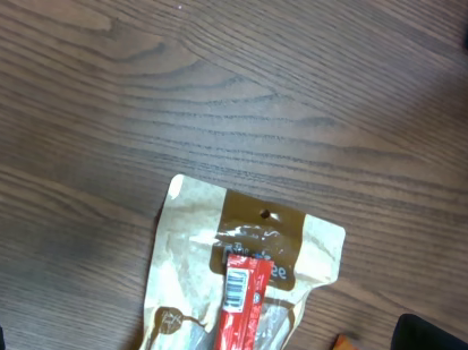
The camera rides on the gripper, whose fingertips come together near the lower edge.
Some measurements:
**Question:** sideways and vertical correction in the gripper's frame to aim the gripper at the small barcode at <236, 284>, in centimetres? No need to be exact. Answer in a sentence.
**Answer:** Go 3 cm to the right and 10 cm down.

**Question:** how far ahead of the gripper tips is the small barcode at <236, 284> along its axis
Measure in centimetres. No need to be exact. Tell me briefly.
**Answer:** Close to 14 cm.

